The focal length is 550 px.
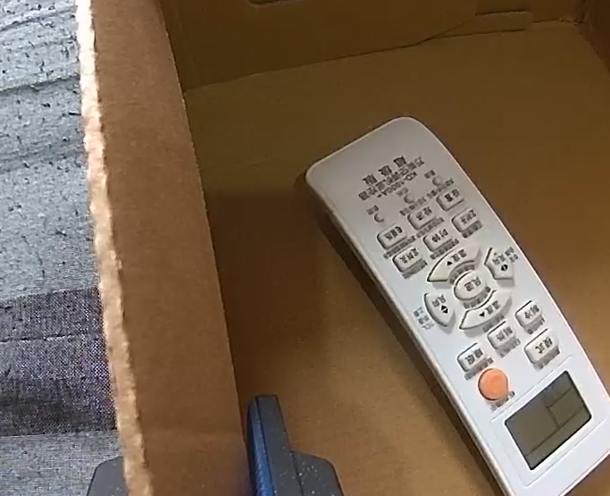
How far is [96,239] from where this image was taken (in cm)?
7.5

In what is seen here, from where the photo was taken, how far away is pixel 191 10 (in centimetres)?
18.6

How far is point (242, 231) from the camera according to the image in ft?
0.642

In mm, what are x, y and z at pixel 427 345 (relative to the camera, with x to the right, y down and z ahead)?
(37, 28, 160)

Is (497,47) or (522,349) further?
(497,47)

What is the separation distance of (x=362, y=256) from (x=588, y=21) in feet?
0.607

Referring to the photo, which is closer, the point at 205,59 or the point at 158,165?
the point at 158,165

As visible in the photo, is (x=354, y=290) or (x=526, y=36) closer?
(x=354, y=290)

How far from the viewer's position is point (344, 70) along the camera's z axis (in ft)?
0.737

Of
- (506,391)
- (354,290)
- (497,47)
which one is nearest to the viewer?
(506,391)

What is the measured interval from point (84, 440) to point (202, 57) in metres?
0.151

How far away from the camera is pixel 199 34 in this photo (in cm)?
19.7

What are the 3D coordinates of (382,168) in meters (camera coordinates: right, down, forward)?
(0.026, -0.026, 0.178)

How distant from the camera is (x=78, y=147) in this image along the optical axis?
0.695 ft

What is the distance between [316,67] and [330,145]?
4.0 cm

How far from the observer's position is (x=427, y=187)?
176 mm

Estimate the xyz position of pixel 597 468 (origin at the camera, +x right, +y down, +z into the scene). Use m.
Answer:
(0.105, 0.073, 0.161)

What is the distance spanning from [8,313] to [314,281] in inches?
4.48

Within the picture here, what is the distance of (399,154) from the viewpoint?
180 mm

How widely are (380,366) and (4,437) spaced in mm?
133

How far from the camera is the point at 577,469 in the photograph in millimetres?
150

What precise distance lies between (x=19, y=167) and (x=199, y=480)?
0.184 m

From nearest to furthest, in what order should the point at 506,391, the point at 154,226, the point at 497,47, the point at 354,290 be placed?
the point at 154,226
the point at 506,391
the point at 354,290
the point at 497,47
